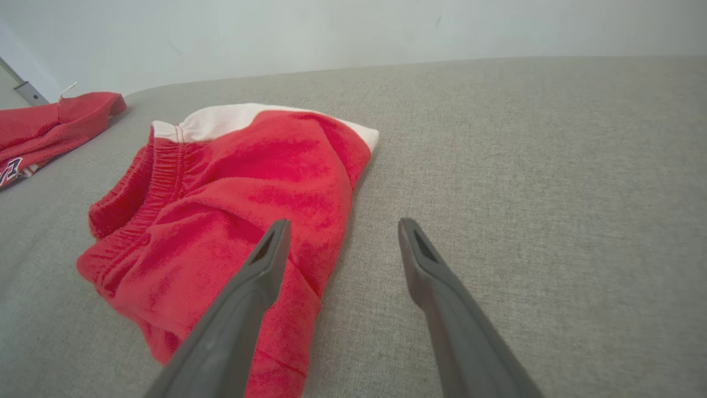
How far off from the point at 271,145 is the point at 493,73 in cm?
22.9

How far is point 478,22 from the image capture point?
0.398 metres

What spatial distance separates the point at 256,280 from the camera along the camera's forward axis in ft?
0.254

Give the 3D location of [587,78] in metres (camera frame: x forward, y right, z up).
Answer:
(0.227, 0.204, 0.103)

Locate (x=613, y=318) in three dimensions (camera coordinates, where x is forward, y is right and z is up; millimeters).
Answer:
(107, 109, -50)

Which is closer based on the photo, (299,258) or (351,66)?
(299,258)

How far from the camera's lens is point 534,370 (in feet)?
0.340

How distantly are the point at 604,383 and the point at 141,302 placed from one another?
194mm

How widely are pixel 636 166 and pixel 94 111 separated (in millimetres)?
543

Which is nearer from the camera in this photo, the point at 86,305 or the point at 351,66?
the point at 86,305

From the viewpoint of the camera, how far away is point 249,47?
54.0cm

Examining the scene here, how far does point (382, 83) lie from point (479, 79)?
3.72 inches

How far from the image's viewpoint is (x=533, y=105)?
0.683 feet

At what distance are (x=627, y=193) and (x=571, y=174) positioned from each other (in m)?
0.028

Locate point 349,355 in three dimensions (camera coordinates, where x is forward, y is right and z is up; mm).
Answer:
(121, -1, -71)

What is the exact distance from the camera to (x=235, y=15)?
49.9 centimetres

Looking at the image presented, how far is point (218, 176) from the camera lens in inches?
6.46

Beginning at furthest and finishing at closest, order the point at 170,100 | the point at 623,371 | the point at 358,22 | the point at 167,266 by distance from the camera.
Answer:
the point at 358,22 > the point at 170,100 > the point at 167,266 > the point at 623,371

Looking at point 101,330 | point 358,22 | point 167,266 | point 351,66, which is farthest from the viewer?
point 351,66

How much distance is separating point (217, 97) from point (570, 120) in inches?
14.50

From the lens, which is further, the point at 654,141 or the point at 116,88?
the point at 116,88

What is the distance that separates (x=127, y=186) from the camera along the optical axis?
0.542ft

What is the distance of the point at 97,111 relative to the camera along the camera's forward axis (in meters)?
0.339
